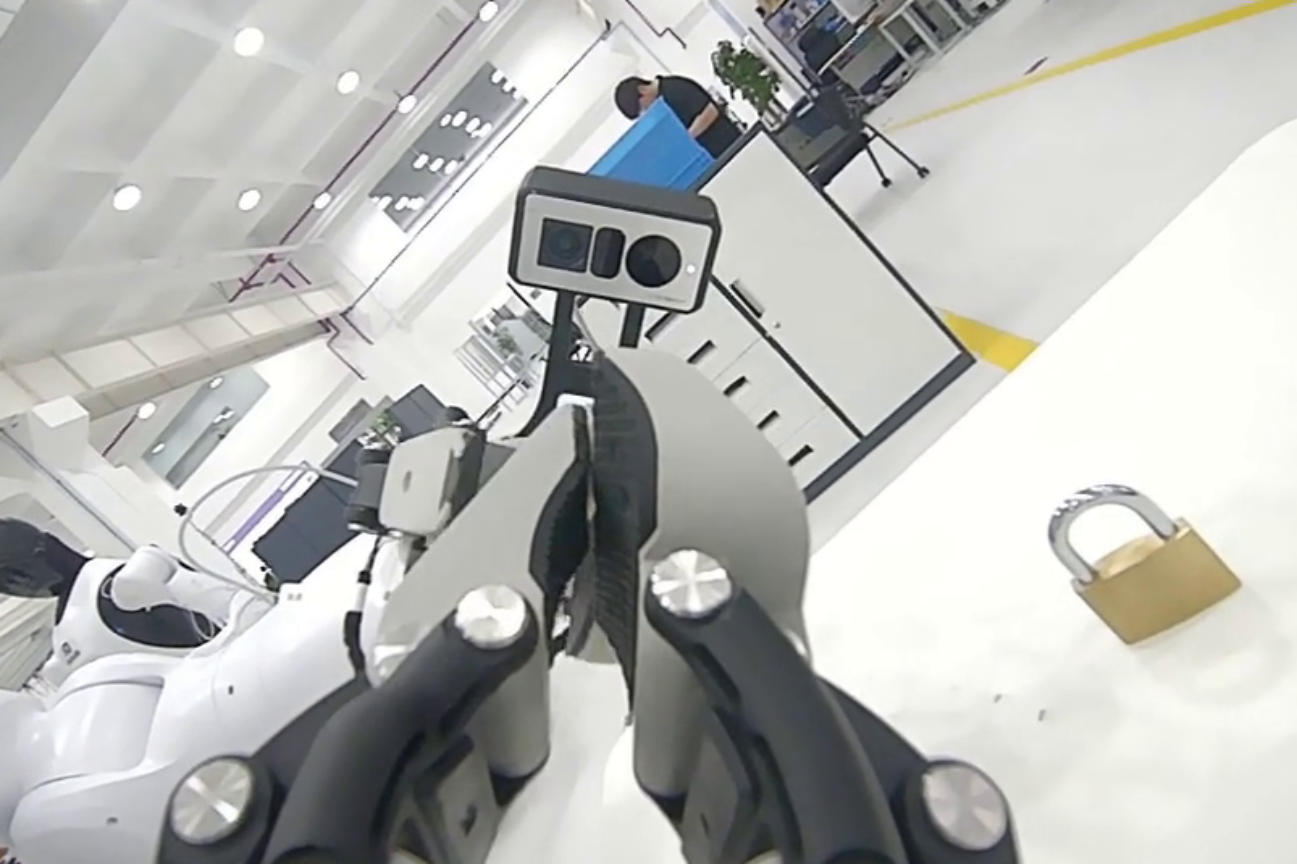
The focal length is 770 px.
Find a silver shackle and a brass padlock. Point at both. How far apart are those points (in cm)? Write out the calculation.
Silver shackle: at (1141, 504), depth ≈ 26.1 cm
Brass padlock: at (1162, 575), depth ≈ 26.3 cm
Gap across the image ≈ 2.7 cm
Depth gap = 26.3 - 26.1 = 0.2 cm
Straight-line distance = √(gap across the image² + depth gap²) = √(2.7² + 0.2²) = 2.7 cm
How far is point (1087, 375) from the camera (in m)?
0.41
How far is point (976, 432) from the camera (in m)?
0.46
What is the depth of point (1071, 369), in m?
0.43
